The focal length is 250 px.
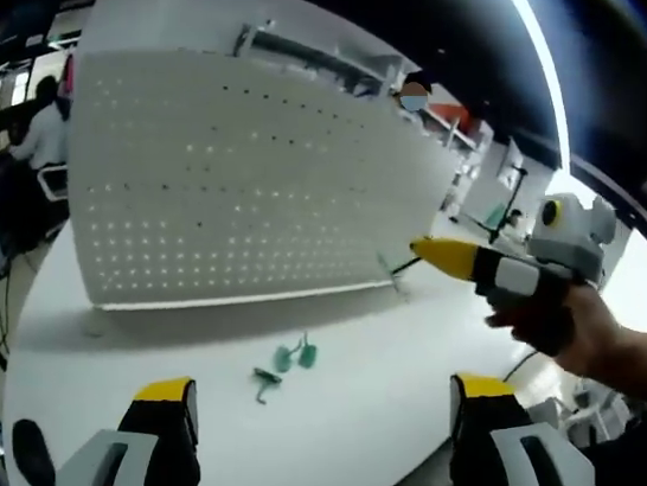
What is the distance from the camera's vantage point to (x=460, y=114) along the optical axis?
372.9cm

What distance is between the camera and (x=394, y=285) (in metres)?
0.656

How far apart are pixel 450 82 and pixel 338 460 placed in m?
4.561

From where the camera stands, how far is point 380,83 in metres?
2.384

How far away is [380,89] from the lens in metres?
2.337

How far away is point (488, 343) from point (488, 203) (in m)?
4.756

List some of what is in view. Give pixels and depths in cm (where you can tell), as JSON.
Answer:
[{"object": "white pegboard plate", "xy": [235, 176], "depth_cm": 30.5}, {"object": "round white table", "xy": [412, 364], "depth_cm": 41.4}, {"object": "thin hook", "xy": [392, 269], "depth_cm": 61.9}, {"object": "person", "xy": [39, 133]}]

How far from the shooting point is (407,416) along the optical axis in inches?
12.12

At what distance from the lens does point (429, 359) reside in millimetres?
437

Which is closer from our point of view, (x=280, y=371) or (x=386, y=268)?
(x=280, y=371)

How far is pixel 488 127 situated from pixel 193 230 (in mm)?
5651

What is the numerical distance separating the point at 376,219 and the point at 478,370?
1.353 feet

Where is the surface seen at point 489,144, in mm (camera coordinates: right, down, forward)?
(3443, -2130, 4126)

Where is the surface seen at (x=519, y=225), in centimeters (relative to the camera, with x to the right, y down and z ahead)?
(364.7, -40.1, 365.3)

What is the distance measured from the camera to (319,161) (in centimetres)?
35.5

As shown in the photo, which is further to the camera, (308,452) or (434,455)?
(434,455)

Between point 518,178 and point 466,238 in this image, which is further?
point 518,178

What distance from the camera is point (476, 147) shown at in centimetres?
398.1
